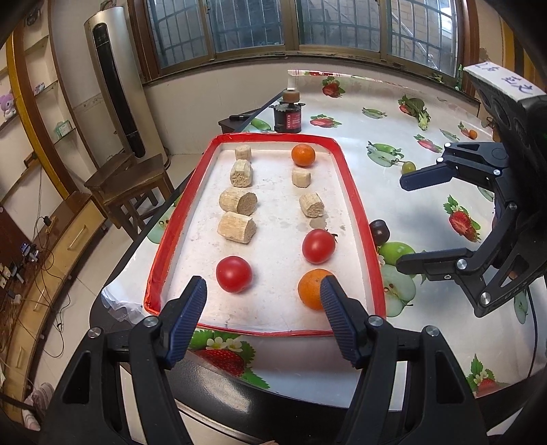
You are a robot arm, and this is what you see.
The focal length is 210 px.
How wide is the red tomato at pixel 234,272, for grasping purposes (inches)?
1.2 in.

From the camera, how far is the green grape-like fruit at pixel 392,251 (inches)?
8.1 in.

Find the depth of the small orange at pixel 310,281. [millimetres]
162 mm.

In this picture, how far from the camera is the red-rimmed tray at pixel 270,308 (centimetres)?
17.7 cm.

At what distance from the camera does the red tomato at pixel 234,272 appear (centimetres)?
17.2 cm.

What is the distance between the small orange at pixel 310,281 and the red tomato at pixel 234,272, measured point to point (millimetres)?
63 mm.

